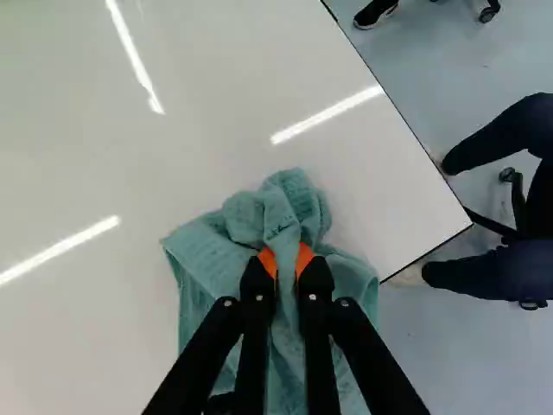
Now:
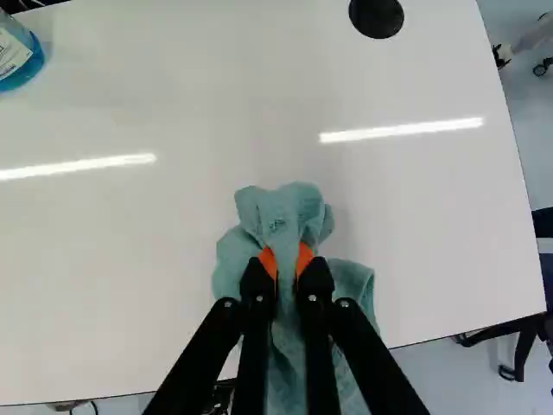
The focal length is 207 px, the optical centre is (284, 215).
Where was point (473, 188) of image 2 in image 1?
[306, 106]
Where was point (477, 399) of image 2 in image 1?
[509, 342]
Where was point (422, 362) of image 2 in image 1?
[435, 326]
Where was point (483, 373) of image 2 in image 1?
[503, 311]
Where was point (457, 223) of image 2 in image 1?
[298, 156]
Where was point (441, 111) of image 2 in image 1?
[233, 32]
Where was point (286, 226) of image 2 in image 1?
moved
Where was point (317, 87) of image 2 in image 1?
[71, 64]
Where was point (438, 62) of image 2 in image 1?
out of view
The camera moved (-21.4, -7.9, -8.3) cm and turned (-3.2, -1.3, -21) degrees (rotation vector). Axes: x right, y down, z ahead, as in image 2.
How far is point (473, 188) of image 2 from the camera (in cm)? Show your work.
Match in image 1: (306, 106)
Lens distortion: small
Corrected for the turn = (306, 106) rotated by (3.2, 1.3, 21) degrees = (353, 107)
Shift in x = 353 - 473 = -120 px
Pixels from centre = 353 - 284 = 69 px
Depth = (focal length · move right - pixels from centre · move ahead) / shift = (207 · (-21.4) - 69 · (-8.3)) / (-120) = (-4429.8 - (-572.7)) / (-120) = -3857.1 / (-120) = 32.1 cm
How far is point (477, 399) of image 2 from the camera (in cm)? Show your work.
Match in image 1: (509, 342)
Lens distortion: too large to triangulate
Depth ≈ 106.6 cm
